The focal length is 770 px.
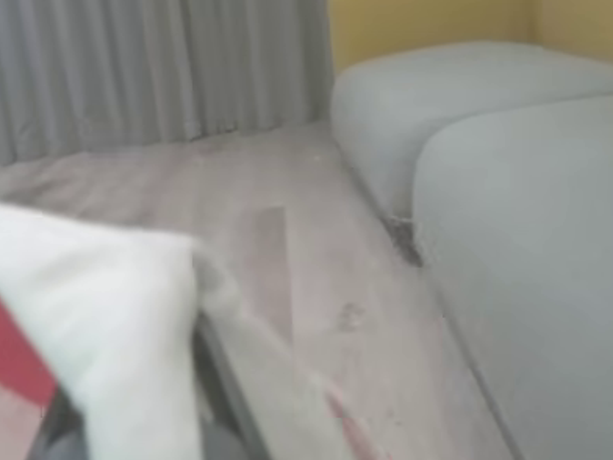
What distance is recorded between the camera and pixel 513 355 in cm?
90.5

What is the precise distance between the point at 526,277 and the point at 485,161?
0.37 metres

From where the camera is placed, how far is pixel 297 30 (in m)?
3.56

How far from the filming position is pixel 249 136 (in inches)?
138.25

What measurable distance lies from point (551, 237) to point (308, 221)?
1.31 meters

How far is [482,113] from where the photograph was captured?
154.4 cm

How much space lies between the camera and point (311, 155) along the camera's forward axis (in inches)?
117.17

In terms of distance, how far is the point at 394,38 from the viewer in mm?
2788

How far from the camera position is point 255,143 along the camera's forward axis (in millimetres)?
3351

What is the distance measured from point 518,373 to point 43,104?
125.26 inches

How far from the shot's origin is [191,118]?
11.963 feet

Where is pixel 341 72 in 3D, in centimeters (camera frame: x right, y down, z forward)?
(11.8, -56.2, 285.8)

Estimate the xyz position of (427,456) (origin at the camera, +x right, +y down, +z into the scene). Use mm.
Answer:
(168, 321, 1125)

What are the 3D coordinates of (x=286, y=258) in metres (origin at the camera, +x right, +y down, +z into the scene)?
(-0.050, 0.072, 1.927)

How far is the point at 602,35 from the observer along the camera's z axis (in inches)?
86.07

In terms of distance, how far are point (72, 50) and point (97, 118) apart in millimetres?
336
